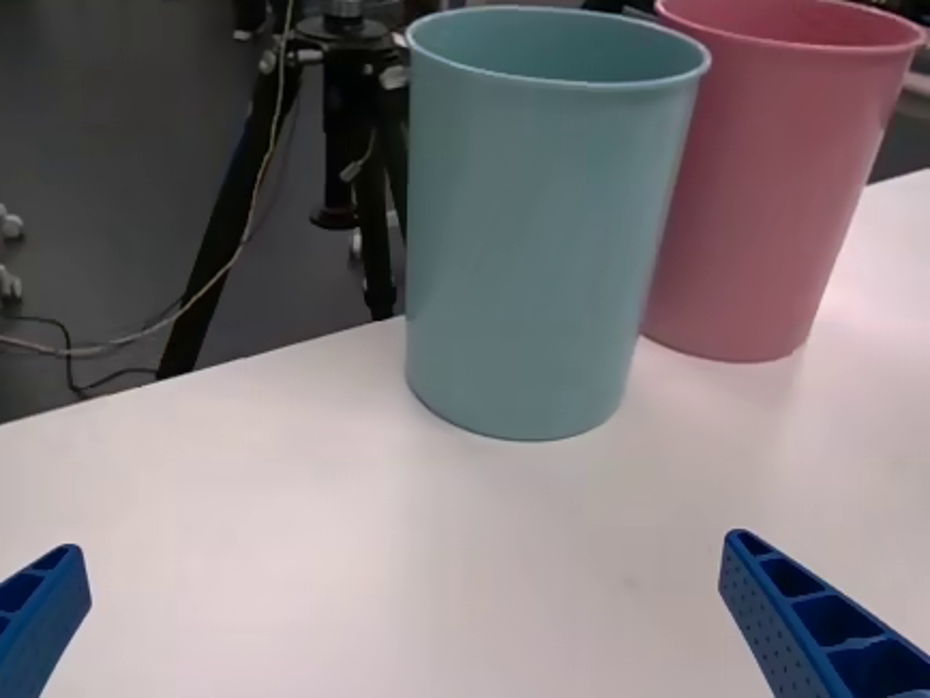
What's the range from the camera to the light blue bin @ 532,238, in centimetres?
Somewhere near 44 centimetres.
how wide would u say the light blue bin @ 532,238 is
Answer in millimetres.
Best guess: 142 millimetres.
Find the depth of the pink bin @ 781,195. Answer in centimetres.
Looks like 52 centimetres.
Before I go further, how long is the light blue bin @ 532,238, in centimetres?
Maybe 27 centimetres.
